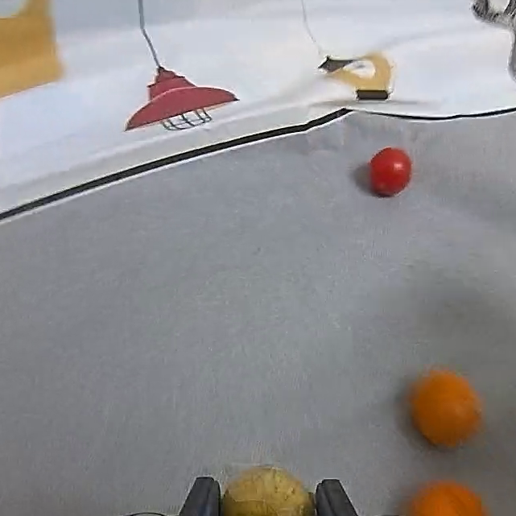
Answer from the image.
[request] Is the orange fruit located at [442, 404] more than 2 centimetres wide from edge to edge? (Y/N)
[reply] Y.
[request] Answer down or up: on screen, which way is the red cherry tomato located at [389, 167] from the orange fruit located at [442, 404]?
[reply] up
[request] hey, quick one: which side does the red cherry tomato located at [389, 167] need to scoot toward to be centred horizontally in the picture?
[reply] left
